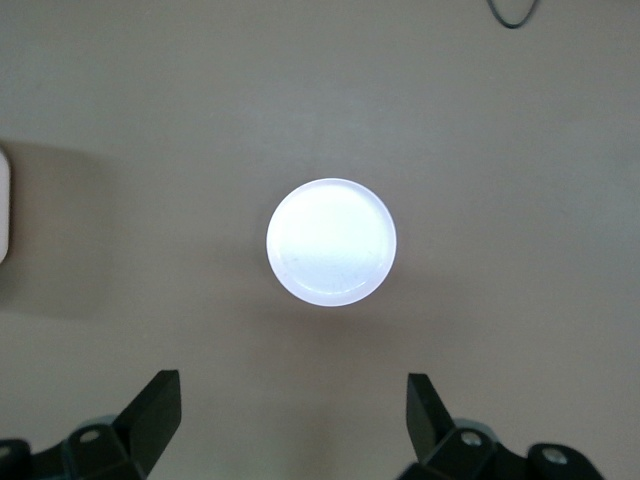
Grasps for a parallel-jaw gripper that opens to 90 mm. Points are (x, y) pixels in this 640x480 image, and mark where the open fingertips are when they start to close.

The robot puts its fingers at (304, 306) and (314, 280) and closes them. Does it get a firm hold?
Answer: Yes

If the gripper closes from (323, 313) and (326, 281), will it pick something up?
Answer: Yes

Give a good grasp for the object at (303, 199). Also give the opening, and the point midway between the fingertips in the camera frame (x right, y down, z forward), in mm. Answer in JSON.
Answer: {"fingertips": [[362, 216], [387, 196]], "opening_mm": 46, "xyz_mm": [76, -51, 562]}

